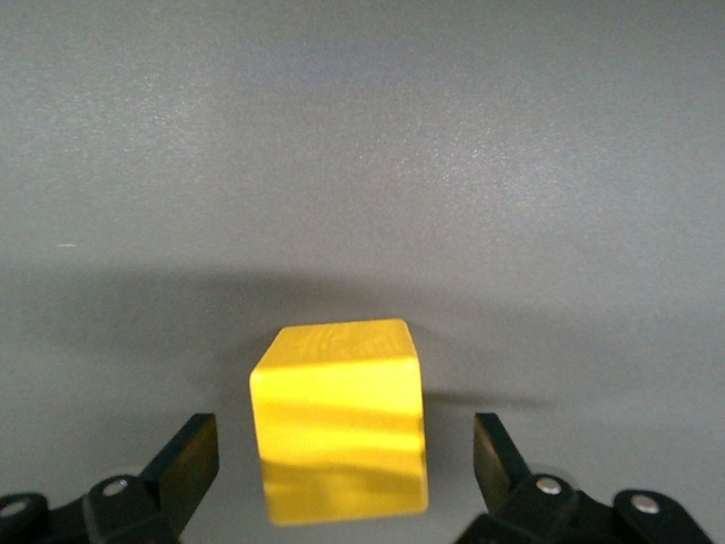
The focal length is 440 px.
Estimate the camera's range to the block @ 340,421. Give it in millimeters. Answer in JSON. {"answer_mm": 116}
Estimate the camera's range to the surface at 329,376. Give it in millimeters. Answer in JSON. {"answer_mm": 114}
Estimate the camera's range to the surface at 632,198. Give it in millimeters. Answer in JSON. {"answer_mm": 169}
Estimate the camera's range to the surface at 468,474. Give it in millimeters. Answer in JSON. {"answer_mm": 179}
